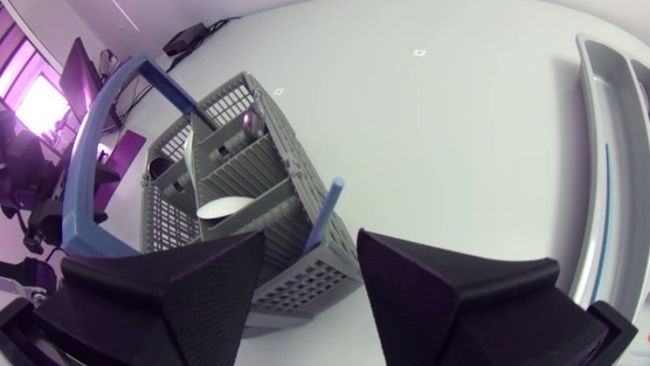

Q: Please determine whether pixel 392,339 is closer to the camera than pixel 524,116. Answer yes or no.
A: yes
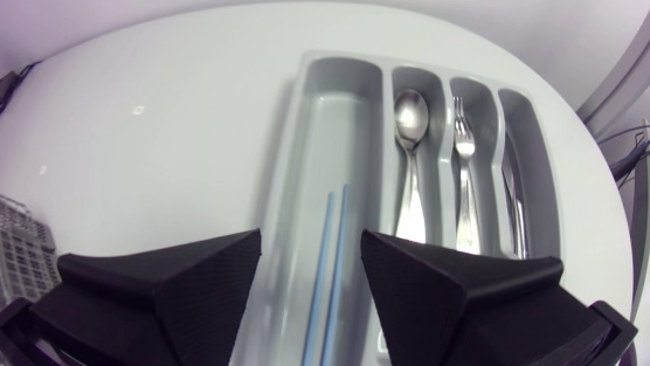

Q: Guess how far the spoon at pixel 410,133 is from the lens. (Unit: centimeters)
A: 26.4 centimetres
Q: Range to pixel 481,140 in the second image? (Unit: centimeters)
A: 25.7 centimetres
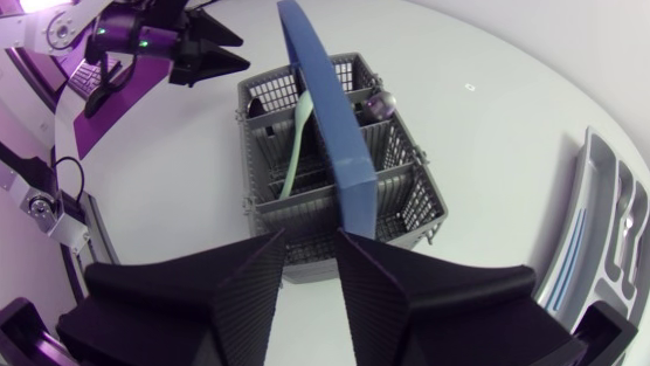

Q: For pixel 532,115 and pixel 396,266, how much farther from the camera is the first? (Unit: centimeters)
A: 30.4 centimetres
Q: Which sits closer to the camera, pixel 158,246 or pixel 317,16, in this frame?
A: pixel 158,246
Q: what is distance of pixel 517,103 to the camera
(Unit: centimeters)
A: 38.0 centimetres
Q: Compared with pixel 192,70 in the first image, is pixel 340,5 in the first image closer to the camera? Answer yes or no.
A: yes
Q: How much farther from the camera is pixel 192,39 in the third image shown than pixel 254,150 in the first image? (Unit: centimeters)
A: 9.7 centimetres
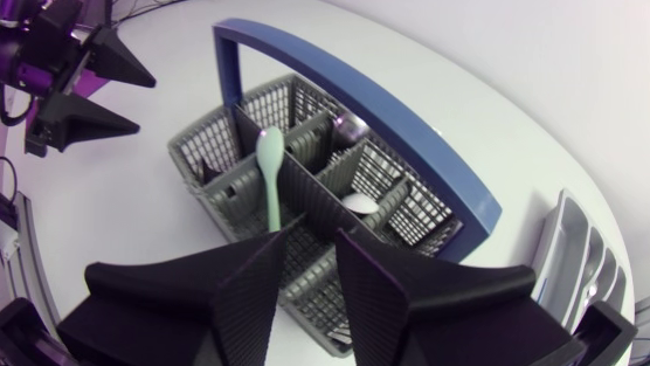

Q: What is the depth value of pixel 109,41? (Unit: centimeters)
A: 16.6 centimetres
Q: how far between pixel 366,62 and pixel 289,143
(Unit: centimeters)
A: 33.6 centimetres
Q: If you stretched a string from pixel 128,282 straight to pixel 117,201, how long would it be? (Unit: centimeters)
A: 35.3 centimetres
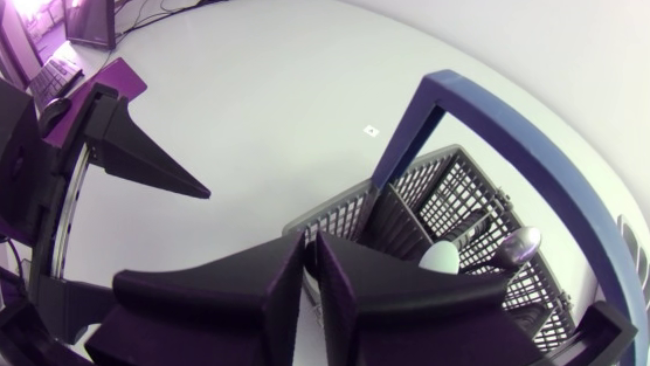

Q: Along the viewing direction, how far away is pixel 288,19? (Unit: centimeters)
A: 53.2 centimetres
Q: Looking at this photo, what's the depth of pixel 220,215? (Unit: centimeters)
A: 27.7 centimetres
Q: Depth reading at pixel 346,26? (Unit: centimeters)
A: 51.8 centimetres
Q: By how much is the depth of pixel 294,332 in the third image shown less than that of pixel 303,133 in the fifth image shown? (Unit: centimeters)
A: 8.4 centimetres
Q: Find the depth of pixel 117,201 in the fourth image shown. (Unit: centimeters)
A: 28.5 centimetres
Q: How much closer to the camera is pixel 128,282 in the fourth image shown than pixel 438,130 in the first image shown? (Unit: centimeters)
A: 23.2 centimetres
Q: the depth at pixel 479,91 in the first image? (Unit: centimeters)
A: 26.9 centimetres
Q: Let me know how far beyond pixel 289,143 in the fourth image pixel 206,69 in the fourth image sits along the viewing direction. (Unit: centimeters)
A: 19.7 centimetres
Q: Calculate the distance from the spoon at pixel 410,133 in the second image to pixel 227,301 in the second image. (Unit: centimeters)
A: 23.9 centimetres
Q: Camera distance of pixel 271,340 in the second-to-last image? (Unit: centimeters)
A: 23.1 centimetres
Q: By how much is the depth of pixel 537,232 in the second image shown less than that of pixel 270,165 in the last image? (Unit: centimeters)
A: 9.8 centimetres
